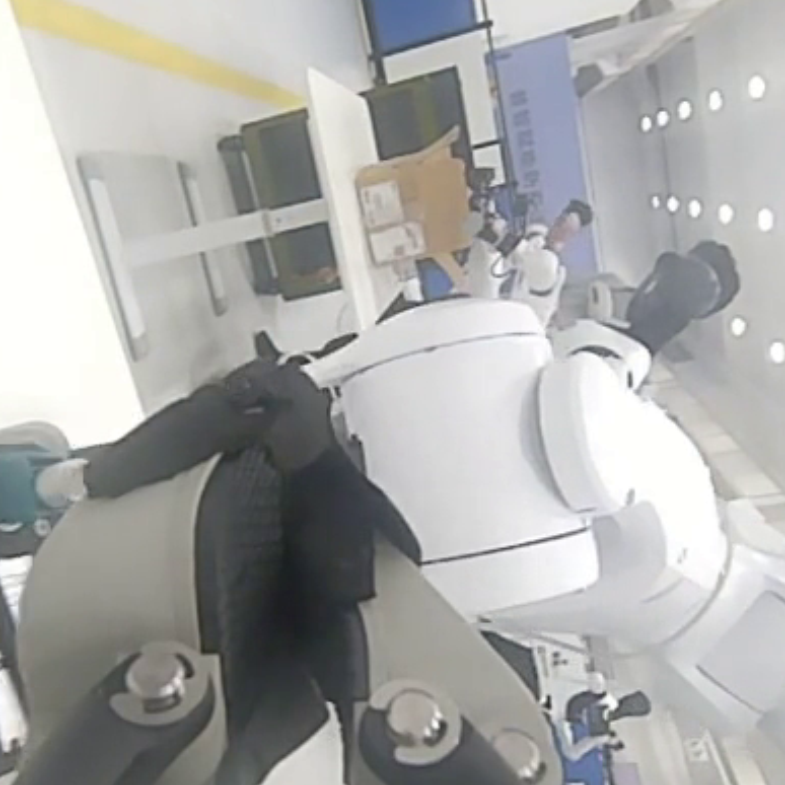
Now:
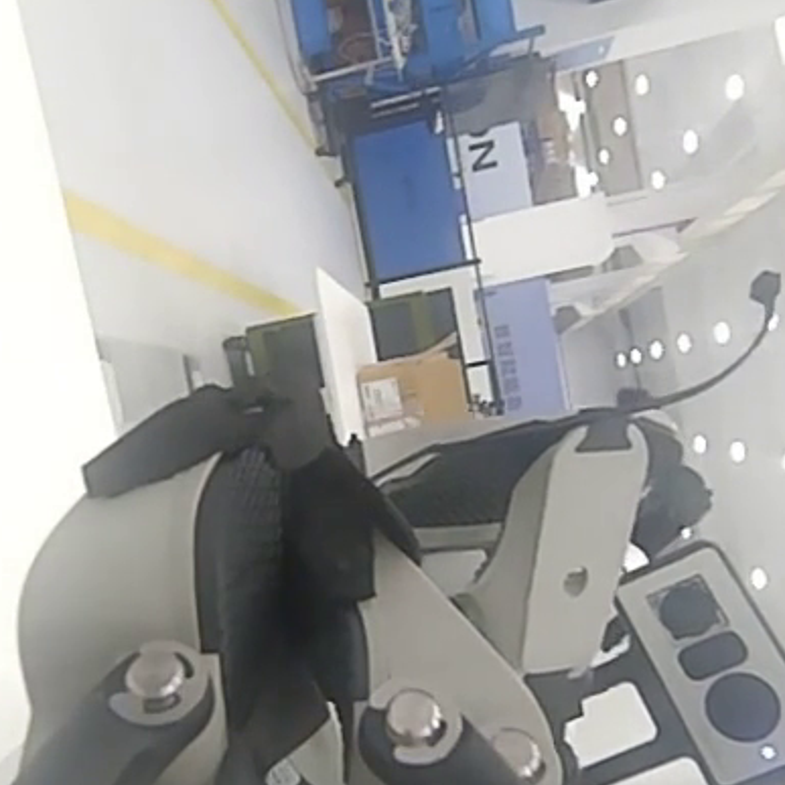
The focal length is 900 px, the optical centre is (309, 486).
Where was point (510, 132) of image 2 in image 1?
out of view
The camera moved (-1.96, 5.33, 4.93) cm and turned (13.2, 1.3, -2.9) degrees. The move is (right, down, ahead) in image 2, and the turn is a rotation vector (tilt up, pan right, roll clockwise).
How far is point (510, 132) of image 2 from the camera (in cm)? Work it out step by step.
Same point in image 1: out of view, so can't triangulate
Estimated depth: about 598.9 cm
